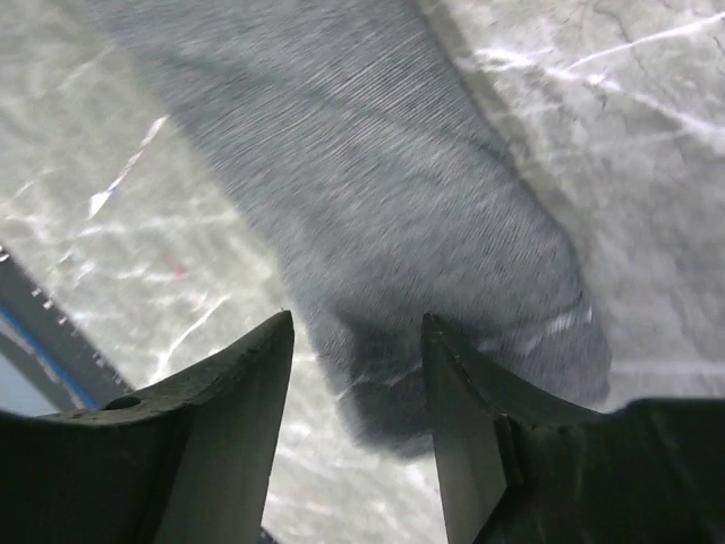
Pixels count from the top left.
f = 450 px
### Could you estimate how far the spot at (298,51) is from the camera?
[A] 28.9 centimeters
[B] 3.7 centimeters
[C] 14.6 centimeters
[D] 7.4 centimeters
C

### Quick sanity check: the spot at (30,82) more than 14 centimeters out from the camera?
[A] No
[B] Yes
B

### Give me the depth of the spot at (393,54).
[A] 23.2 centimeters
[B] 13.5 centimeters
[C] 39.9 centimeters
B

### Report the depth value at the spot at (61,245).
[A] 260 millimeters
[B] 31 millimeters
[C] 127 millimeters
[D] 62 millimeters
A

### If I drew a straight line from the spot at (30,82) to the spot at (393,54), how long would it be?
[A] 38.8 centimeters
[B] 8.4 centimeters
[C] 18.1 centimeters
C

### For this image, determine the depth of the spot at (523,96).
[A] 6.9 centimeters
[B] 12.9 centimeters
B

